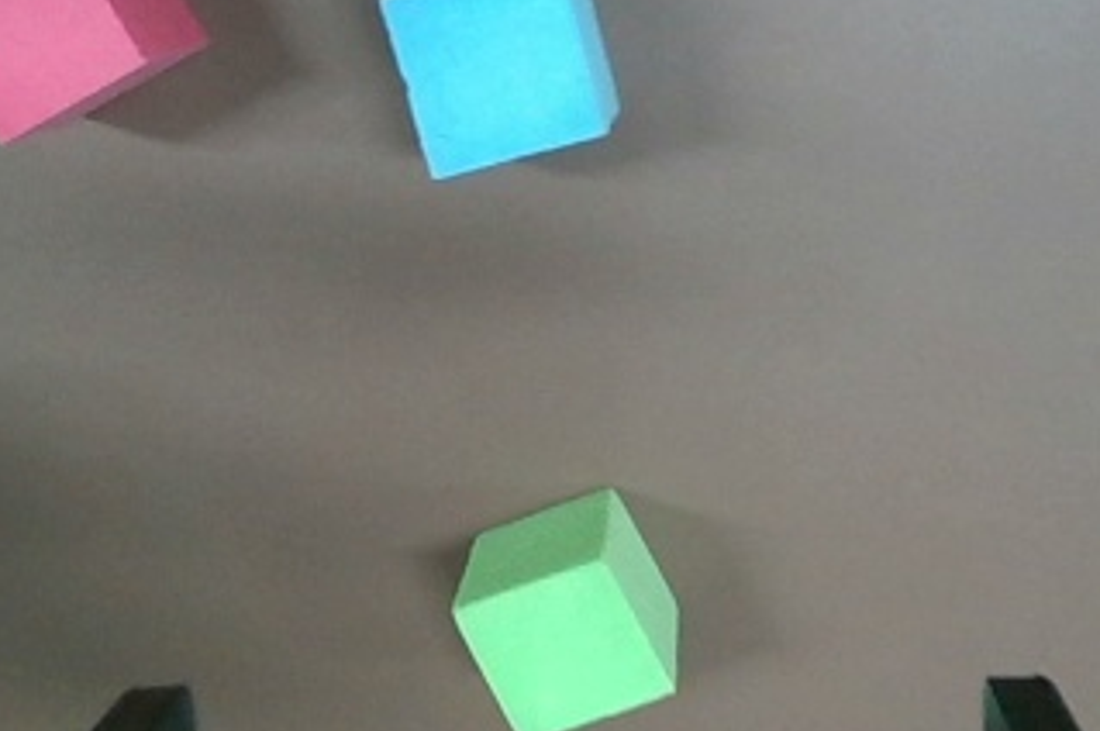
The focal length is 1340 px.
[request] If a cursor that belongs on the pink block at (50, 8) sat on the green block at (563, 605) instead, which way would it be off, left or right?
[reply] Right.
[request] Wiping the photo from its right edge toward its left edge, which gets reached sooner, the pink block at (50, 8) or the green block at (563, 605)?
[reply] The green block.
